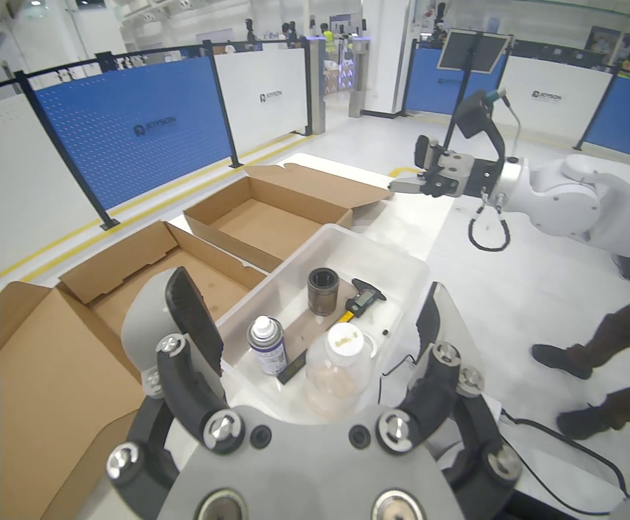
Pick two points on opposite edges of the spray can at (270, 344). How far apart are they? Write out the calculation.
Actual size ≈ 3.9 cm
Opposite edges: (251, 347), (284, 343)
Apparent size = √((284 − 251)² + (347 − 343)²) = 33 px
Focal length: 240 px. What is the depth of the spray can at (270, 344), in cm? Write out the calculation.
Distance from the camera = focal length × actual size / apparent size = 240 × 3.9 / 33 = 28.4 cm
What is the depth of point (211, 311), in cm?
41.4
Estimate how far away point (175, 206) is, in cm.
220.0
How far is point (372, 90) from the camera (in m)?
4.11
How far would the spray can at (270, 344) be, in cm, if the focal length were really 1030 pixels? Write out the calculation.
Distance from the camera = focal length × actual size / apparent size = 1030 × 3.9 / 33 = 121.7 cm
